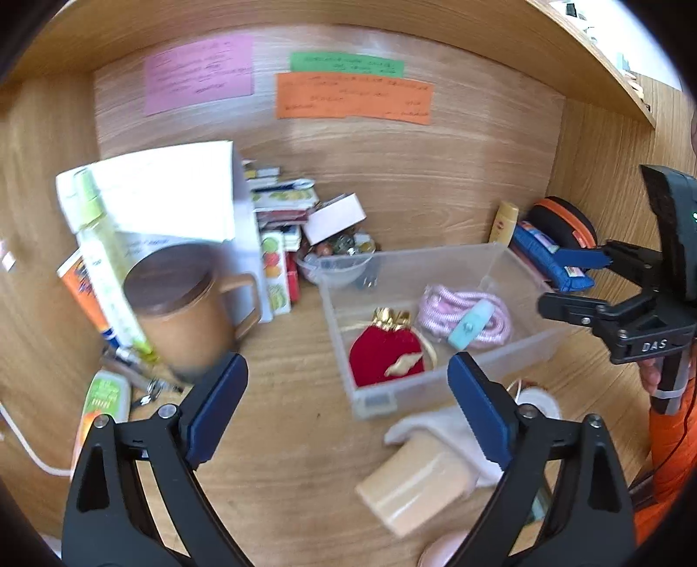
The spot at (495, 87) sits 11.2 inches from the camera.
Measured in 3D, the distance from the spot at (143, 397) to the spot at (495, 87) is 24.2 inches.
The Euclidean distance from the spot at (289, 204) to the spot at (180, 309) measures 5.4 inches.
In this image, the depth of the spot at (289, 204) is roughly 9.5 inches.
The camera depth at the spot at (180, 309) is 6.6 inches.
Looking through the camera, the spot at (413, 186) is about 14.7 inches away.
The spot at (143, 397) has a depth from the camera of 7.8 inches.
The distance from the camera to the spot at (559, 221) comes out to 13.8 inches.
